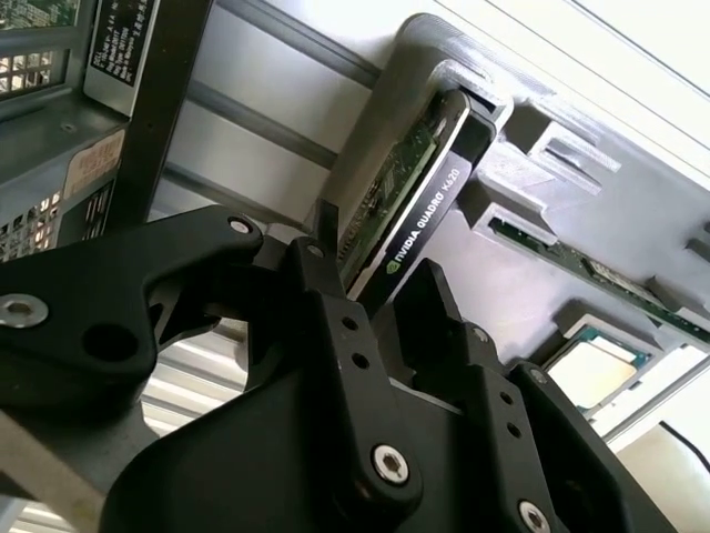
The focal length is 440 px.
<question>Not the pixel distance, the real one: how far is the surface at 108,33 from the surface at 450,224?</question>
<answer>155mm.</answer>
<question>Please determine how far apart the surface at 665,284 and the surface at 476,227 are.</question>
<answer>118mm.</answer>
<question>Please tell me the depth of the surface at 450,224 as seen from the camera.</question>
<answer>205mm.</answer>
<question>How far away from the viewer does the surface at 476,227 sit?</question>
<answer>178mm.</answer>
<question>Estimate depth: the surface at 533,513.</question>
<answer>65mm.</answer>
